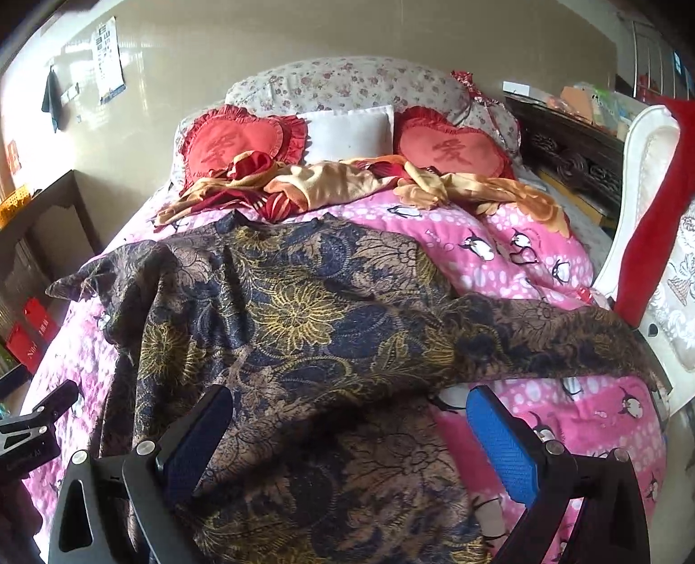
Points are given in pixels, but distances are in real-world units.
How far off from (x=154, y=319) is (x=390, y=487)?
31.0 centimetres

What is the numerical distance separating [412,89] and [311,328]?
92.4 cm

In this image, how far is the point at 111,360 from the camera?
0.262 metres

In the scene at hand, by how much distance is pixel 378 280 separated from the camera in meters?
0.306

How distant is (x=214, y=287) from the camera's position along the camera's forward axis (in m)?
0.320

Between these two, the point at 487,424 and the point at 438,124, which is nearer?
the point at 487,424

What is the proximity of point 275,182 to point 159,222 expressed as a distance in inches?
8.71

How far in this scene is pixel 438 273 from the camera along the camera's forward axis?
302mm

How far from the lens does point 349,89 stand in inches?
30.52

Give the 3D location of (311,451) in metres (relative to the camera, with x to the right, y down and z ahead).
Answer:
(-0.030, 0.139, 0.197)

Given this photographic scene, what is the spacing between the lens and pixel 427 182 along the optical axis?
18.03 inches

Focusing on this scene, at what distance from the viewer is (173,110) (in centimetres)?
93.1

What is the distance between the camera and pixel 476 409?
9.6cm

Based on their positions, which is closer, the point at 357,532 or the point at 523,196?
the point at 357,532

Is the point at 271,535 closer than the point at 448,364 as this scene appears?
Yes

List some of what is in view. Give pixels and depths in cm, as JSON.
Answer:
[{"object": "pink penguin blanket", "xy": [523, 259], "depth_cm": 43.5}, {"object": "white pillow", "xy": [347, 129], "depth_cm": 74.3}, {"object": "crumpled gold-and-red cloth", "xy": [343, 183], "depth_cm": 45.8}]

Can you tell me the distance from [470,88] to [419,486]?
1.209m

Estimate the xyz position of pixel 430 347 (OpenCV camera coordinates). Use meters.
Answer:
(0.078, 0.060, 0.247)
